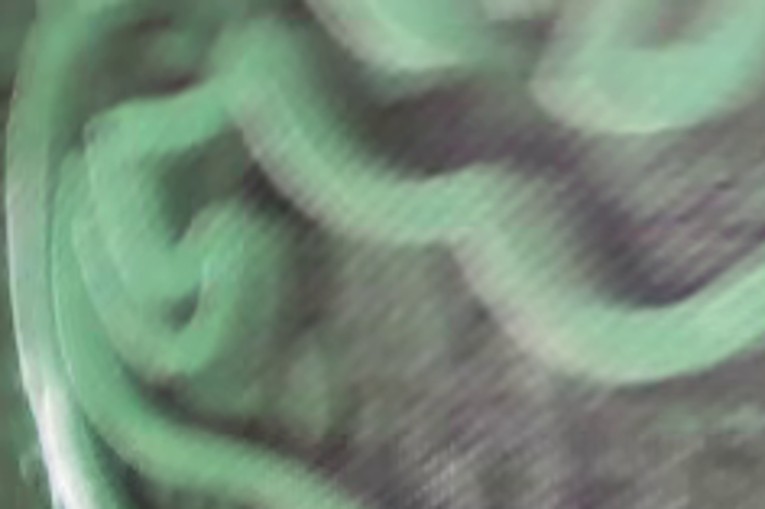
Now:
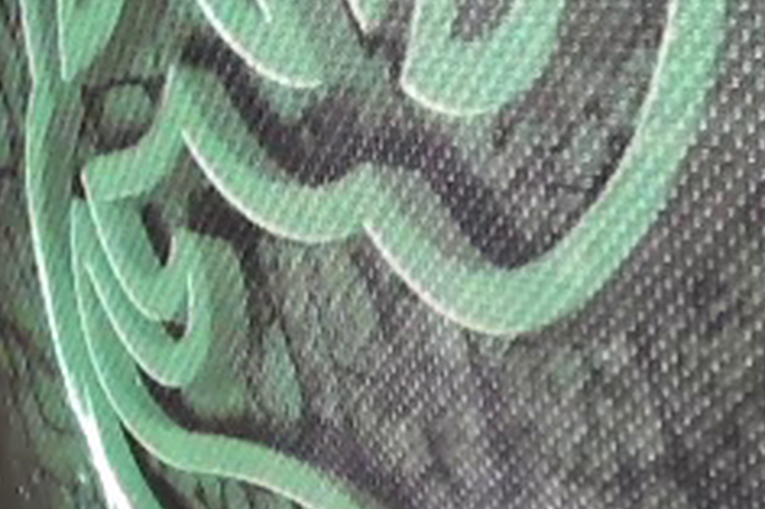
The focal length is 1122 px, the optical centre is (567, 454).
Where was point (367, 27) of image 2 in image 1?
[502, 13]
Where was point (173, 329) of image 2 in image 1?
[176, 314]
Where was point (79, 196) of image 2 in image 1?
[79, 146]
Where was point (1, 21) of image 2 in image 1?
out of view
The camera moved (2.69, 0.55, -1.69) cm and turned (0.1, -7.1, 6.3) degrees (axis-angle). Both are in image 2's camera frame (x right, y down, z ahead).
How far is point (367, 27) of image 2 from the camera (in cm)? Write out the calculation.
Match in image 1: (502, 13)
Lens distortion: small
Corrected for the turn = (502, 13) rotated by (-0.1, 7.1, -6.3) degrees = (593, 18)
Shift in x = 593 - 367 = 226 px
Pixels from centre = 593 - 567 = 26 px
Depth = (focal length * move right - pixels from centre * move ahead) / shift = (1122 * 2.69 - 26 * (-1.69)) / 226 = (3018.18 - (-43.94)) / 226 = 3062.12 / 226 = 13.5 cm
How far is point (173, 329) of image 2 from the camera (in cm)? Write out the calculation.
Match in image 1: (176, 314)
Lens distortion: small
Corrected for the turn = (176, 314) rotated by (-0.1, 7.1, -6.3) degrees = (314, 356)
Shift in x = 314 - 173 = 141 px
Pixels from centre = 314 - 567 = -253 px
Depth = (focal length * move right - pixels from centre * move ahead) / shift = (1122 * 2.69 - (-253) * (-1.69)) / 141 = (3018.18 - 427.57) / 141 = 2590.61 / 141 = 18.4 cm
